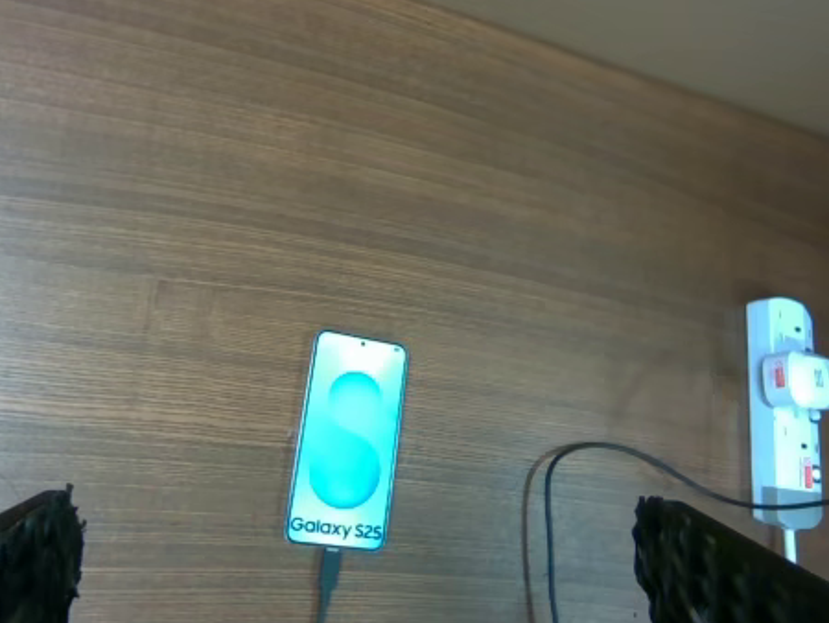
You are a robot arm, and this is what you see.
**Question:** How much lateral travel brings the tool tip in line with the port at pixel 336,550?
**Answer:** That's 0.023 meters to the left.

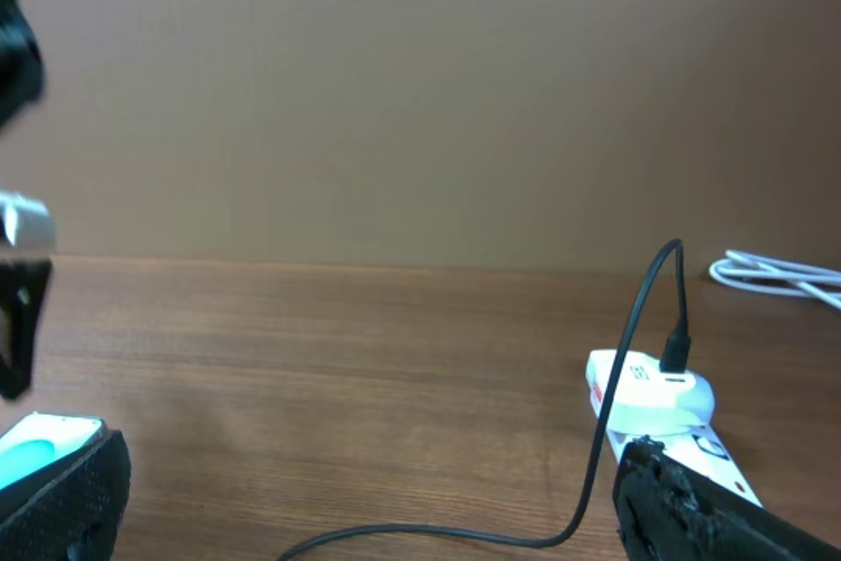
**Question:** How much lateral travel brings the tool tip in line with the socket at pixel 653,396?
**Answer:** That's 0.178 meters to the right.

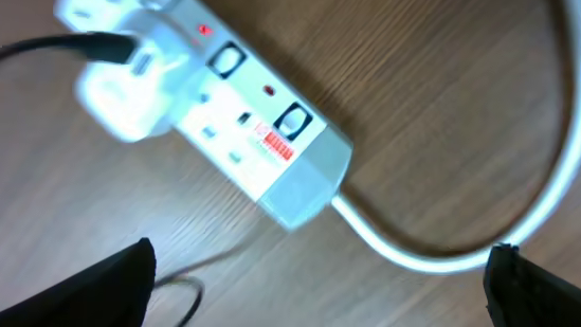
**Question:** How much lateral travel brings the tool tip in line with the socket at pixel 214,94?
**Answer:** That's 0.067 meters to the left.

